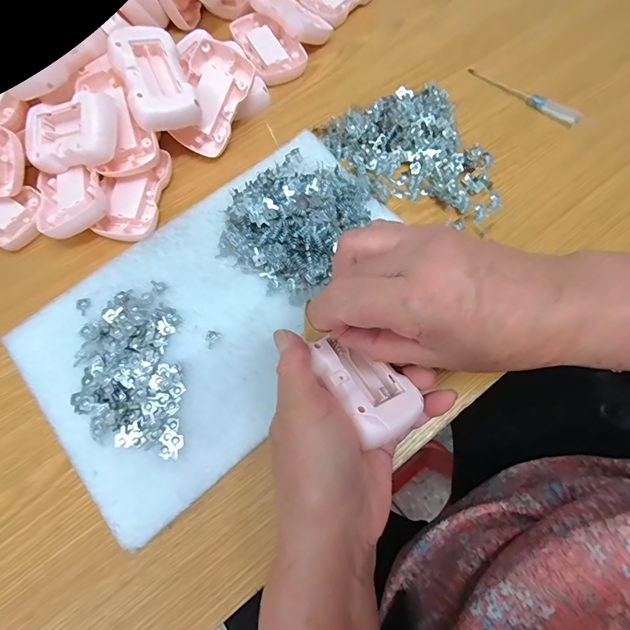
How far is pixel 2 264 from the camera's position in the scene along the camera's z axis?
1.050 feet

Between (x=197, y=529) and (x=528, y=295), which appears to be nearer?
(x=528, y=295)

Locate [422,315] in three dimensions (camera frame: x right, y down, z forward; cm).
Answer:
(4.9, 0.0, 17.3)

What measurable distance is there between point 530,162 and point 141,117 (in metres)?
0.35

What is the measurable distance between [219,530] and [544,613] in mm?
202

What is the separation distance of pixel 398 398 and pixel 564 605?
0.495 ft

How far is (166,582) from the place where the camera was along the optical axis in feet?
0.80

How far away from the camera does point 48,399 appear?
0.890ft

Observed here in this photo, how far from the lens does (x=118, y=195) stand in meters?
0.33

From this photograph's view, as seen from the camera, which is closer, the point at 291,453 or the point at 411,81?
the point at 291,453

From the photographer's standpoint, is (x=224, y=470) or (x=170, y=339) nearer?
(x=224, y=470)

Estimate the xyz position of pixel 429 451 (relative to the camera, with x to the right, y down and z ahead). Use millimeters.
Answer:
(246, 294, 822)

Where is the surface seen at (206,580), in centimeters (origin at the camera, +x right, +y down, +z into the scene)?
(-6.9, 16.9, 24.2)

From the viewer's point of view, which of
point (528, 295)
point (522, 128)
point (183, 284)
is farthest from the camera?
point (522, 128)

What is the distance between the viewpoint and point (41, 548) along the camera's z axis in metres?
0.25

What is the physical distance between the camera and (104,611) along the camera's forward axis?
0.24 metres

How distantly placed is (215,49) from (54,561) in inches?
16.10

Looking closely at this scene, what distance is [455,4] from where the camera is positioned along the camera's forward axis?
44.2cm

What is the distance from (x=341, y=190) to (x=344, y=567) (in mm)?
261

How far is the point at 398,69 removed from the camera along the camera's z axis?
0.40m

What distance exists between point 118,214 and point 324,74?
0.831ft

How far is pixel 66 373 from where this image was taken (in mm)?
277

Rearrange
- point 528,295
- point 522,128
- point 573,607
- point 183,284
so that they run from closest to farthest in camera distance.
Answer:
point 528,295 < point 573,607 < point 183,284 < point 522,128
